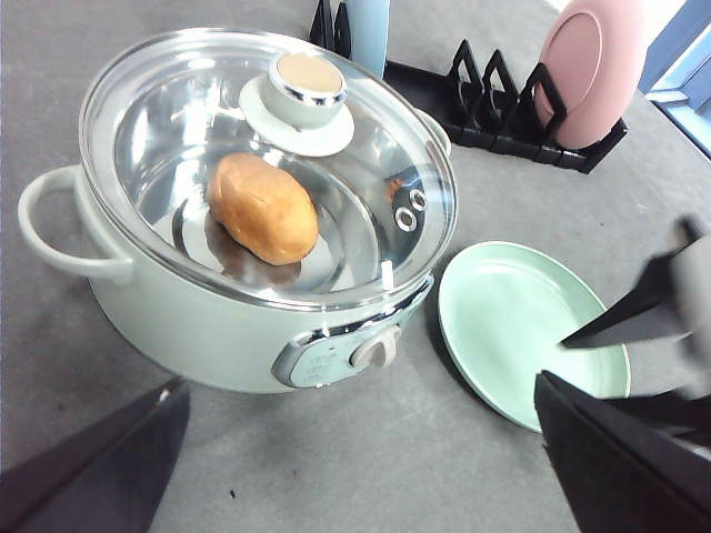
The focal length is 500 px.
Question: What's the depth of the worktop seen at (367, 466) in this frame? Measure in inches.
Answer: 15 inches

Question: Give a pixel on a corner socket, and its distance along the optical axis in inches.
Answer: Corner socket not found

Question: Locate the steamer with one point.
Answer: (222, 311)

